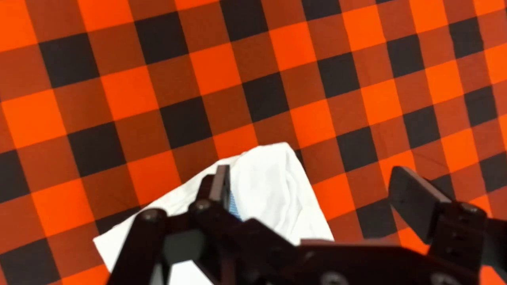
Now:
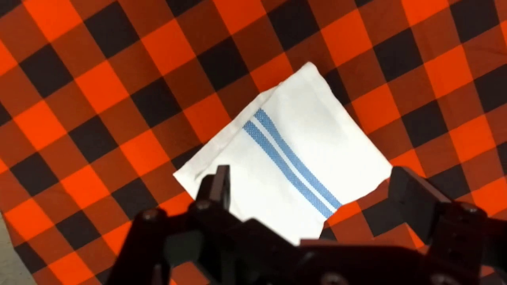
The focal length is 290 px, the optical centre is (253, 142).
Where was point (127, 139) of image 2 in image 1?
[45, 186]
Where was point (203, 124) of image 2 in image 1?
[147, 184]
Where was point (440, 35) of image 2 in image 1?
[394, 138]
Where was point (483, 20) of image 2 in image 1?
[427, 133]
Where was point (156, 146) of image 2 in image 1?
[81, 201]
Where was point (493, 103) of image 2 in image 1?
hidden
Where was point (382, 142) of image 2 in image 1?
[336, 234]
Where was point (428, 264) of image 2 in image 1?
on the gripper
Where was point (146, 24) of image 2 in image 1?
[111, 64]
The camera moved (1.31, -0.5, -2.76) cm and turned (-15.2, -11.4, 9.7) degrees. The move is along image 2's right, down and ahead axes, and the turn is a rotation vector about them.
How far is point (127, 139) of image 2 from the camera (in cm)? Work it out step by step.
Match in image 1: (45, 186)
Lens distortion: small
With the camera's turn undone = (45, 186) rotated by (15.2, 11.4, -9.7) degrees = (128, 134)
Parallax in y = 134 − 139 = -5 px, too small to triangulate
Depth by eye ≈ 31.1 cm
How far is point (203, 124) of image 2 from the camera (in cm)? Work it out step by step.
Match in image 1: (147, 184)
Lens distortion: small
With the camera's turn undone = (147, 184) rotated by (15.2, 11.4, -9.7) degrees = (211, 118)
Parallax in x = 211 − 203 = 8 px, too small to triangulate
Depth by eye ≈ 30.8 cm
